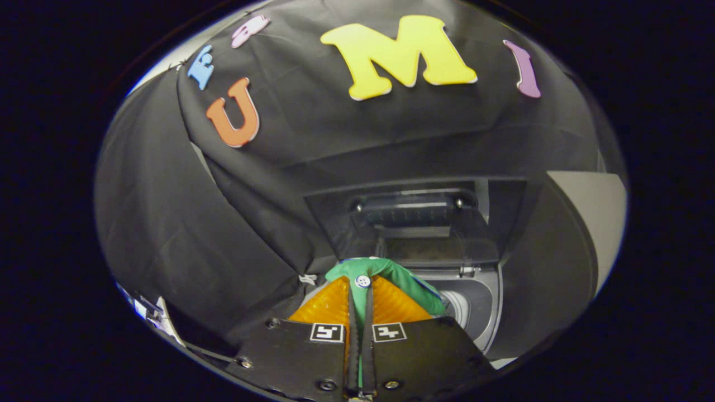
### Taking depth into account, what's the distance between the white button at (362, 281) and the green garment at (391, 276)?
3.2 cm or so.

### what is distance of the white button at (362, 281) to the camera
Somewhere near 12.3 cm.

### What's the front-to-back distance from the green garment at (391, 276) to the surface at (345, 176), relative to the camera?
44.4 cm more distance.

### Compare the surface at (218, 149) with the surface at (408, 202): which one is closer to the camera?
I'd say the surface at (408, 202).

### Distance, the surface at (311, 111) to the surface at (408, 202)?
It comes to 42.6 cm.

